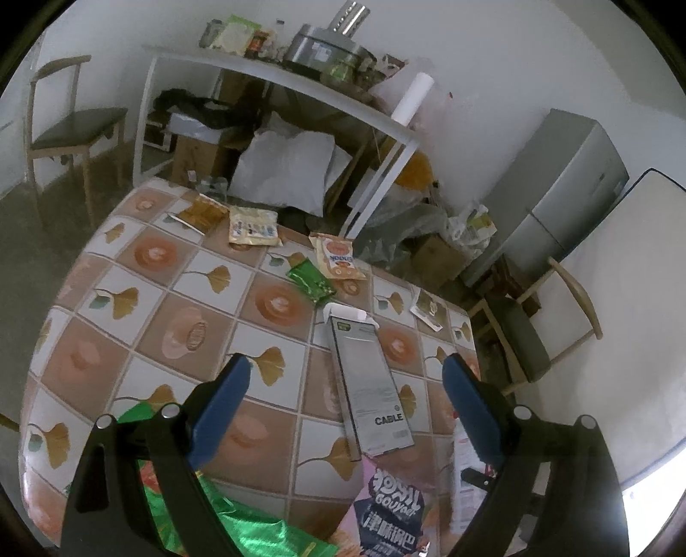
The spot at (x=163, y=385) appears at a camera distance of 8.3 in.
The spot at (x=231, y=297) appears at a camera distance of 12.8 in.
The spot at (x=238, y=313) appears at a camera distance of 12.4 in.
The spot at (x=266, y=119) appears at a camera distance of 45.1 in.
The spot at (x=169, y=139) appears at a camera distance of 45.6 in.
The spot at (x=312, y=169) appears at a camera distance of 49.7 in.
